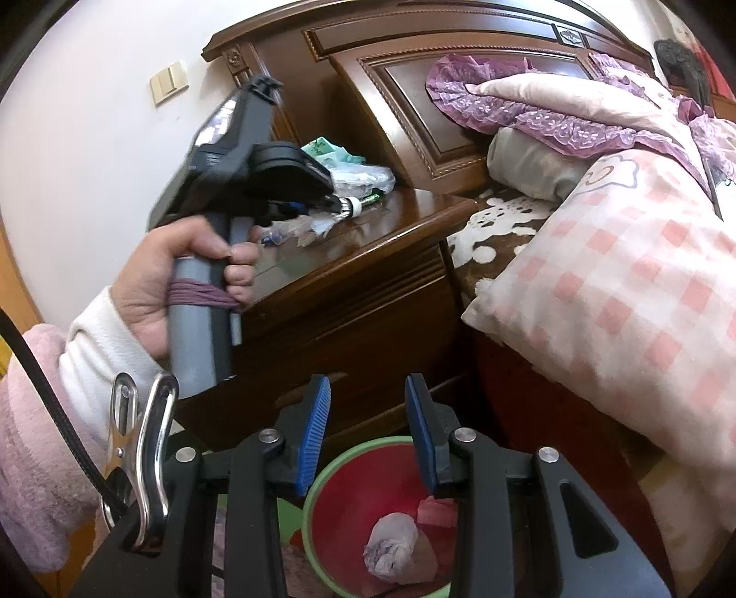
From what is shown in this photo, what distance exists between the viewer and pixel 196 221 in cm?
13.3

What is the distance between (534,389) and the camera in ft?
0.743

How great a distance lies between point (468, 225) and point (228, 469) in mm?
363

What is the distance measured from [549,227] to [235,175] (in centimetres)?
20.9

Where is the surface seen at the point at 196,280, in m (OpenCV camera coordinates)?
(-0.097, -0.016, 0.137)

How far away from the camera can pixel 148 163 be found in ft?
1.375

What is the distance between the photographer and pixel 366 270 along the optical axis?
229mm

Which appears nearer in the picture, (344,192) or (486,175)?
(344,192)

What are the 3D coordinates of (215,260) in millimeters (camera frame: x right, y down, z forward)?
(-91, -28, 148)

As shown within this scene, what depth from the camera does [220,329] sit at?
14.5cm

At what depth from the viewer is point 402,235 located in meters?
0.226

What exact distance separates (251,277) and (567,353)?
0.195 meters

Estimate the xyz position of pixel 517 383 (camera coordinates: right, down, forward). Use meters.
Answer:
(0.155, 0.078, 0.259)

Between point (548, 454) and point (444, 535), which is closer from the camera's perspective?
point (548, 454)

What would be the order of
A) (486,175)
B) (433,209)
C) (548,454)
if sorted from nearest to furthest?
(548,454) < (433,209) < (486,175)

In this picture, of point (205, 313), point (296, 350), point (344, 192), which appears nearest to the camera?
point (205, 313)

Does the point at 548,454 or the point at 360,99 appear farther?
the point at 360,99

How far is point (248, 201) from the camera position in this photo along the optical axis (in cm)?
15.8

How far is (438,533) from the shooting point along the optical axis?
38.2 centimetres

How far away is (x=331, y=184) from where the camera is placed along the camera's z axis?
20.1 cm

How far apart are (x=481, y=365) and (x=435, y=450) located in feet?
0.971

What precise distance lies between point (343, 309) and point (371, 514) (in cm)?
39.4

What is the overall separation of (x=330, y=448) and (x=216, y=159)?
37.8cm
